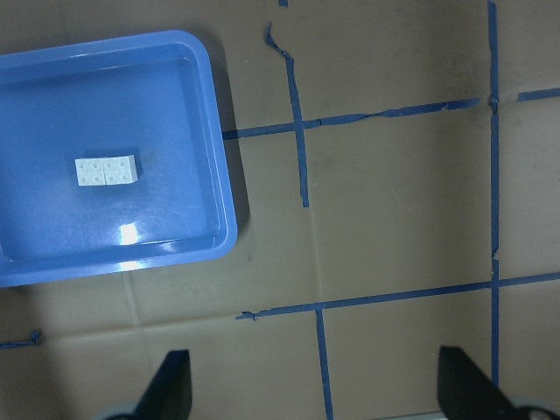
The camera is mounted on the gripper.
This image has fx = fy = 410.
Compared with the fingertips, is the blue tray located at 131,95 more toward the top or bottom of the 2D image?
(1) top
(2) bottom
(1) top
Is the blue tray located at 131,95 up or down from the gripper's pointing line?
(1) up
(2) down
(1) up
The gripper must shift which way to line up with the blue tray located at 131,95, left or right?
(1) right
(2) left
(2) left
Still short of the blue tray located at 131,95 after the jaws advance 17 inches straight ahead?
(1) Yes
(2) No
(2) No
